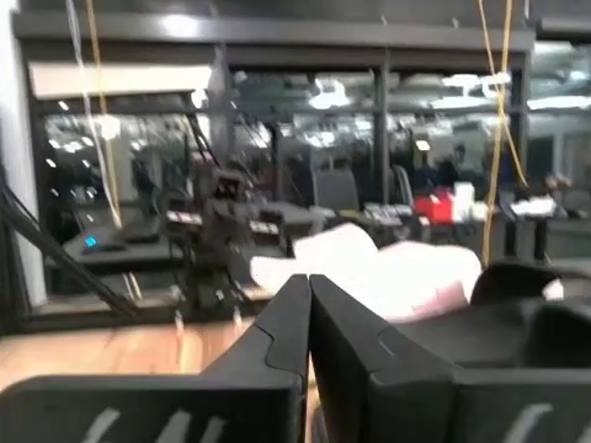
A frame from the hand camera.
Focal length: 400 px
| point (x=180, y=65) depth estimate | 144.0in. |
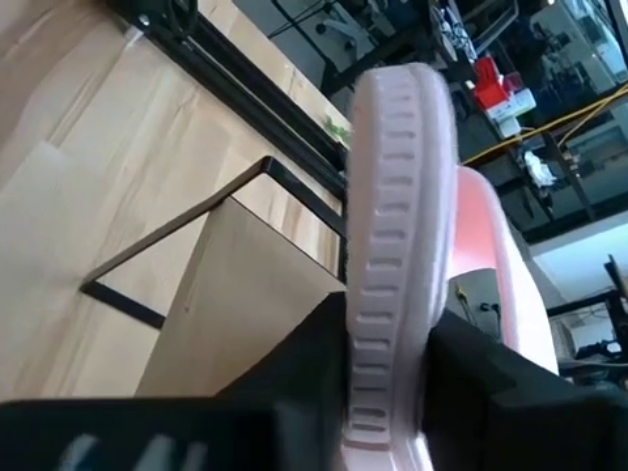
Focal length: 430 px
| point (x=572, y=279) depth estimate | 190.6in. |
